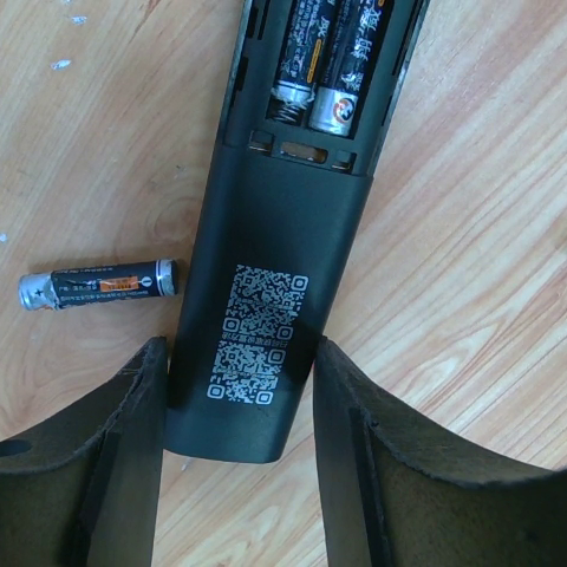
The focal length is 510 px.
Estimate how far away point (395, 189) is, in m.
0.135
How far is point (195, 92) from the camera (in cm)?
12.5
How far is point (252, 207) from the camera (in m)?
0.121
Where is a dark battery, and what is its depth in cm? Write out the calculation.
Position in the image: (66, 288)
Edge pixels: (19, 294), (176, 275)
Size in pixels = sqrt((176 - 19)^2 + (294 - 275)^2) = 158 px
Physical size ≈ 4.2 cm
Depth = focal length * physical size / size in pixels = 510 * 4.2 / 158 = 13.6 cm
